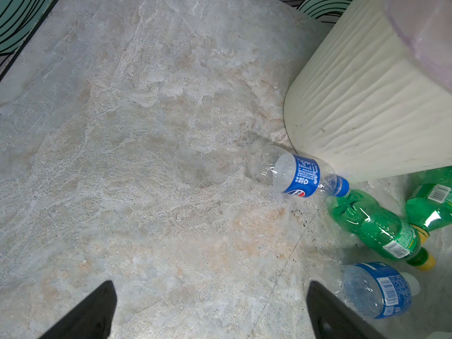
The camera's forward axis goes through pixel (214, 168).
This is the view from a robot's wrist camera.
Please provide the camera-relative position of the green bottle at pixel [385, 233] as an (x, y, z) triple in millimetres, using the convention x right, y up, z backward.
(250, -77, -283)
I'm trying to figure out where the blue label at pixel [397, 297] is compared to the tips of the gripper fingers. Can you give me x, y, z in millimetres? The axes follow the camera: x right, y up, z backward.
(240, -95, -159)
